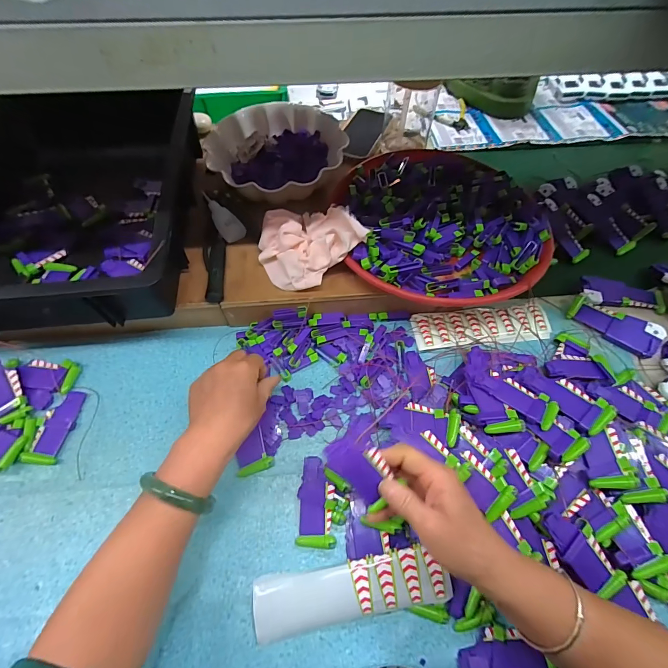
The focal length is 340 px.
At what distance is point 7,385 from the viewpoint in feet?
1.425

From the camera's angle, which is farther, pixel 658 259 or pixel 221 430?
pixel 658 259

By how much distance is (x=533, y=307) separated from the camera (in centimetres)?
51.4

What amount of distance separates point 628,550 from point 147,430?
0.543m

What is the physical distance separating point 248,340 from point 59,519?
0.953 ft

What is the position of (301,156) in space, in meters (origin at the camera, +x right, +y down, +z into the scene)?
(-0.053, -0.291, 0.561)

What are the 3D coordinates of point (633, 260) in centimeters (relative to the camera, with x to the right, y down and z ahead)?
(51.6, -12.7, 58.9)

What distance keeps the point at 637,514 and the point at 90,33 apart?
62.9cm

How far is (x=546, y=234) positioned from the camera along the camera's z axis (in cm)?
48.4

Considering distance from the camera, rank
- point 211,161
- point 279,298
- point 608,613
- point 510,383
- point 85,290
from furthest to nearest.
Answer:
1. point 211,161
2. point 279,298
3. point 510,383
4. point 85,290
5. point 608,613

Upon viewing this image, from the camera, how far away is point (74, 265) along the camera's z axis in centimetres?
47.3

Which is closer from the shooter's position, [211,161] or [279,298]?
[279,298]

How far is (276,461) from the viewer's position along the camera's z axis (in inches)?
16.31

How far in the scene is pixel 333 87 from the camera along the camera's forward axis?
864 mm

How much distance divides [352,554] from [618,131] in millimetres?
1023

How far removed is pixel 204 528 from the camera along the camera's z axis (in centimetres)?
37.8

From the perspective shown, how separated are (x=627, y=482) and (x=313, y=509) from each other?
323 millimetres

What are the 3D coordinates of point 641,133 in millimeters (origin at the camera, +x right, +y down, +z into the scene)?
(690, -449, 765)

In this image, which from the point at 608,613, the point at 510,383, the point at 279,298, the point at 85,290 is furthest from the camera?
the point at 279,298

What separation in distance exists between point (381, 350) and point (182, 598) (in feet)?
1.167

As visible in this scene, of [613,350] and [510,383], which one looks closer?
[510,383]

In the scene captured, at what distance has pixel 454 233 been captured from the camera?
18.88 inches

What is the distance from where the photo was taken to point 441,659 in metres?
0.326
